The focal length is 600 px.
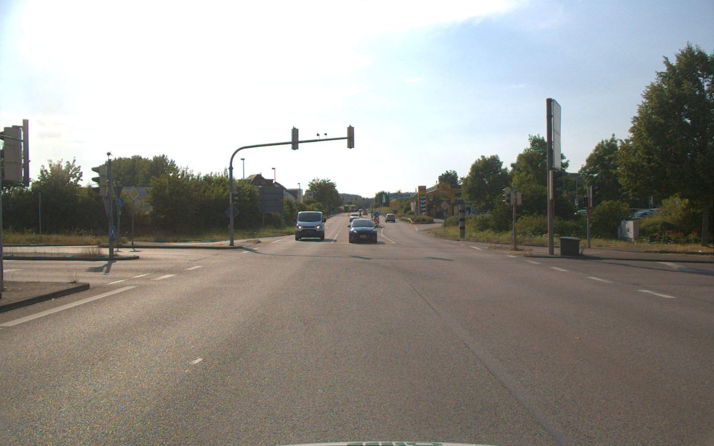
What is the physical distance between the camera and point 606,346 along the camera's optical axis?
744cm

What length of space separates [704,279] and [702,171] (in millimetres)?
14322

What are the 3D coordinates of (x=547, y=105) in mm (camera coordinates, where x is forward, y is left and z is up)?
(25282, -7769, 4579)

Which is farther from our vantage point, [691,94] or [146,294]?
[691,94]

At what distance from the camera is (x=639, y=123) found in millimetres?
30357

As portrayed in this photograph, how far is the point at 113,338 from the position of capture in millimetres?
7887

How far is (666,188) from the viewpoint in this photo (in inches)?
1243

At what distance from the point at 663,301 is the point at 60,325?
1074cm

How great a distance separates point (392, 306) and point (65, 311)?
18.3ft

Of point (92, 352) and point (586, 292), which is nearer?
point (92, 352)

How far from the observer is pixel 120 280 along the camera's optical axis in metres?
15.2

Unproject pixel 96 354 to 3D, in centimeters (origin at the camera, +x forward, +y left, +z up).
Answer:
(679, 301, -146)

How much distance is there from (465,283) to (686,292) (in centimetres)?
490

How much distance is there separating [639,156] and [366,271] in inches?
804

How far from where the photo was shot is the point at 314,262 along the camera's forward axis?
850 inches

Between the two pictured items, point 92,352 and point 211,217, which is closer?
point 92,352

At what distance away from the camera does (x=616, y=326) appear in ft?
29.4

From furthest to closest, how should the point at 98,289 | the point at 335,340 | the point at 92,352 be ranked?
the point at 98,289
the point at 335,340
the point at 92,352

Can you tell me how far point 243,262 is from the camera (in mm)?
21543

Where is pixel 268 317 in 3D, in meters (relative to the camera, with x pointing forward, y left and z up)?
(9.56, 1.51, -1.48)

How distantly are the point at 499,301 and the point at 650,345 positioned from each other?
4.12 m

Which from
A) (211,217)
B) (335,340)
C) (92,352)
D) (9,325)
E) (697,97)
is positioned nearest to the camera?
(92,352)

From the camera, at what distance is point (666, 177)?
3163 centimetres
